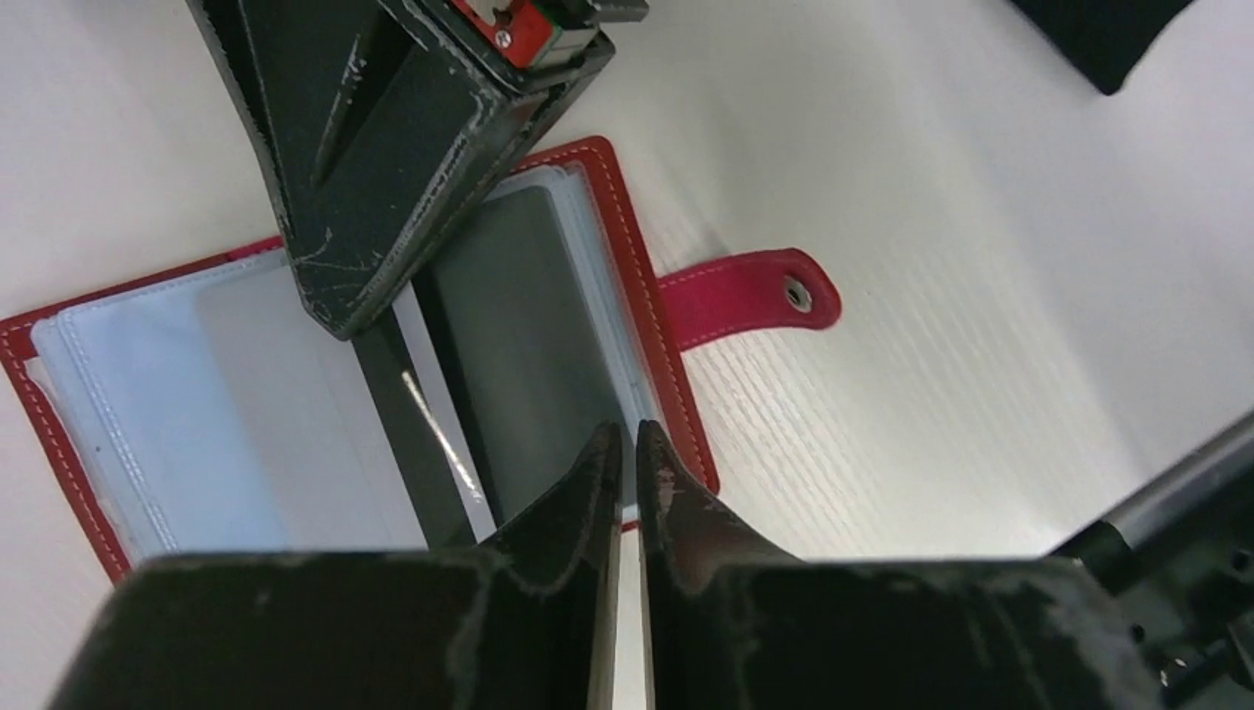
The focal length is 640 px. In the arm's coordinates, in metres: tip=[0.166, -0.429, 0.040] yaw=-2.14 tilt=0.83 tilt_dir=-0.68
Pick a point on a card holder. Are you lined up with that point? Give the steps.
Card holder: at (639, 266)
Where the gripper would land, going straight down: (617, 418)
Error right in the image ≈ 0.005 m
Error up in the image ≈ 0.042 m
Image right, in the arm's axes = (cos(yaw), sin(yaw)) = (cos(-2.14), sin(-2.14)) = (-0.539, -0.842)
Image up, in the arm's axes = (-sin(yaw), cos(yaw)) = (0.842, -0.539)
Move = error right · image right + error up · image up = 0.005 · (-0.539, -0.842) + 0.042 · (0.842, -0.539) = (0.033, -0.027) m
Goal = tip + move = (0.166, -0.429) + (0.033, -0.027) = (0.199, -0.456) m
Distance to move = √(0.033² + (-0.027)²) = 0.043 m
Lined up (within 0.02 m)? 0.043 ≥ 0.02, so no
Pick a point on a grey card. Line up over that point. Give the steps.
Grey card: at (531, 348)
Where the gripper would land, going straight down: (617, 418)
Error right in the image ≈ -0.023 m
Error up in the image ≈ 0.021 m
Image right, in the arm's axes = (cos(yaw), sin(yaw)) = (cos(-2.14), sin(-2.14)) = (-0.539, -0.842)
Image up, in the arm's axes = (-sin(yaw), cos(yaw)) = (0.842, -0.539)
Move = error right · image right + error up · image up = -0.023 · (-0.539, -0.842) + 0.021 · (0.842, -0.539) = (0.030, 0.008) m
Goal = tip + move = (0.166, -0.429) + (0.030, 0.008) = (0.196, -0.421) m
Distance to move = √(0.030² + 0.008²) = 0.031 m
Already lined up (within 0.02 m)? 0.031 ≥ 0.02, so no
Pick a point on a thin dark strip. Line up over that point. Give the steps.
Thin dark strip: at (414, 429)
Where the gripper would land, going straight down: (617, 418)
Error right in the image ≈ -0.052 m
Error up in the image ≈ 0.001 m
Image right, in the arm's axes = (cos(yaw), sin(yaw)) = (cos(-2.14), sin(-2.14)) = (-0.539, -0.842)
Image up, in the arm's axes = (-sin(yaw), cos(yaw)) = (0.842, -0.539)
Move = error right · image right + error up · image up = -0.052 · (-0.539, -0.842) + 0.001 · (0.842, -0.539) = (0.029, 0.043) m
Goal = tip + move = (0.166, -0.429) + (0.029, 0.043) = (0.195, -0.386) m
Distance to move = √(0.029² + 0.043²) = 0.052 m
Already lined up (within 0.02 m)? 0.052 ≥ 0.02, so no
